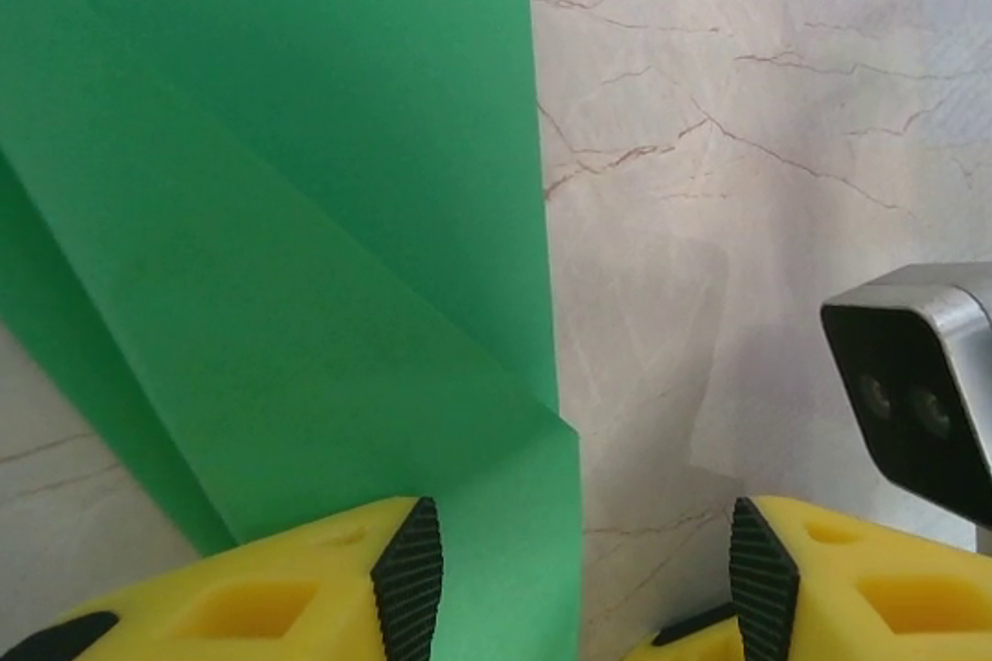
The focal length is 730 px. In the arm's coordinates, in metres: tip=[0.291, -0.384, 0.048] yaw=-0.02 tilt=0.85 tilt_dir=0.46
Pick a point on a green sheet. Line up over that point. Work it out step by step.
Green sheet: at (276, 258)
Going straight down, the gripper lands at: (469, 480)
Error right in the image ≈ -0.028 m
Error up in the image ≈ 0.035 m
Image right, in the arm's axes = (cos(yaw), sin(yaw)) = (cos(-0.02), sin(-0.02)) = (1.000, -0.020)
Image up, in the arm's axes = (-sin(yaw), cos(yaw)) = (0.020, 1.000)
Move = error right × image right + error up × image up = -0.028 × (1.000, -0.020) + 0.035 × (0.020, 1.000) = (-0.027, 0.036) m
Target = tip + move = (0.291, -0.384) + (-0.027, 0.036) = (0.264, -0.348) m
Length of the move = √((-0.027)² + 0.036²) = 0.045 m
Already lined up (within 0.02 m)? 0.045 ≥ 0.02, so no
